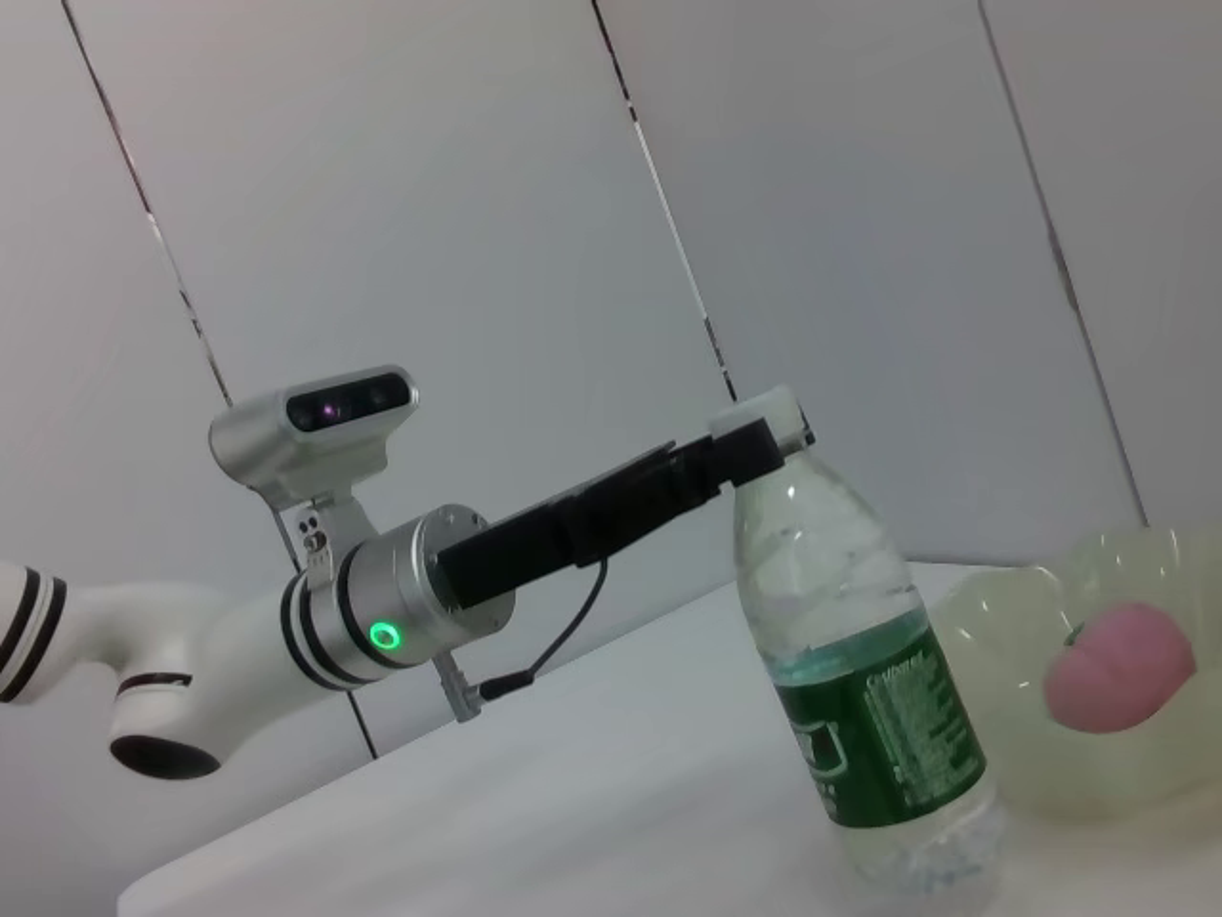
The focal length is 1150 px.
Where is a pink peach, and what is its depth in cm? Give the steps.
Position in the image: (1117, 671)
Opposite edges: (1063, 725), (1171, 617)
Apparent size = √((1171 − 1063)² + (725 − 617)²) = 153 px
Physical size ≈ 6.6 cm
Distance = focal length × physical size / apparent size = 1150 × 6.6 / 153 = 49.6 cm
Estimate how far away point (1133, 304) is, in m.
0.632
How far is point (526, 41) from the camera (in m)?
0.971
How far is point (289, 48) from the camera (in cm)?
90.9
